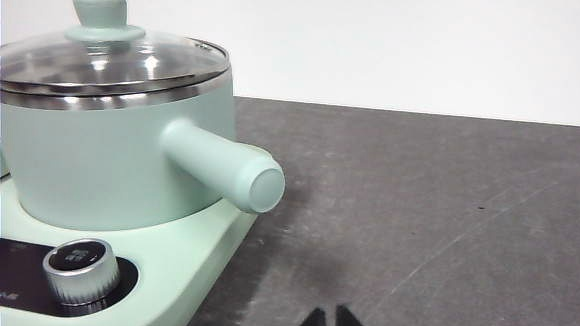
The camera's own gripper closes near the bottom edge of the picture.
pointing at the pot at pixel x=110, y=160: required horizontal and vertical move
In millimeters, please. Answer: Needs 129 mm left and 5 mm up to point at the pot at pixel x=110, y=160.
At what distance from the camera does the pot at pixel x=110, y=160 appear? In millimeters, please. Answer: 267 mm, roughly.
